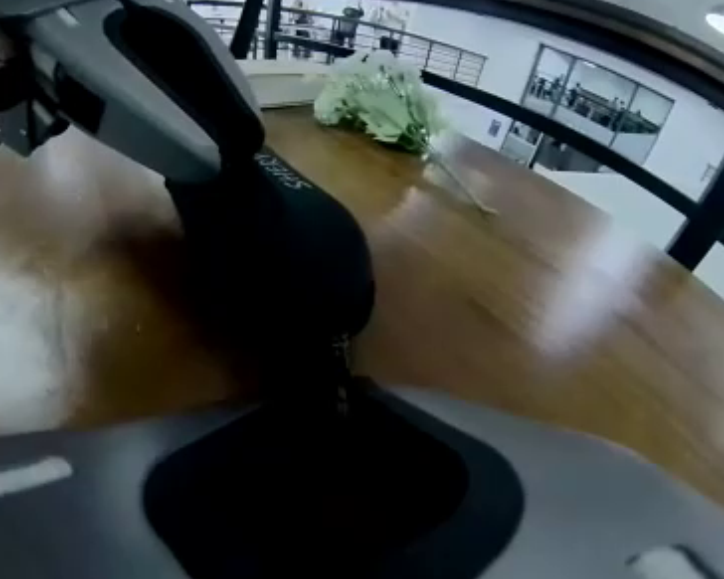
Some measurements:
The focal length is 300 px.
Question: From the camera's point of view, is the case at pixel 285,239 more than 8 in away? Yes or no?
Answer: no

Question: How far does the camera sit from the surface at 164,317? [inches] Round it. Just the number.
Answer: 5

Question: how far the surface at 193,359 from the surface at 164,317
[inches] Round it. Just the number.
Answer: 1

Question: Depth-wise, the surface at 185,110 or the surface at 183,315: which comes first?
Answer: surface at 185,110

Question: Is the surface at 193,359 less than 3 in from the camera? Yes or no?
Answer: no

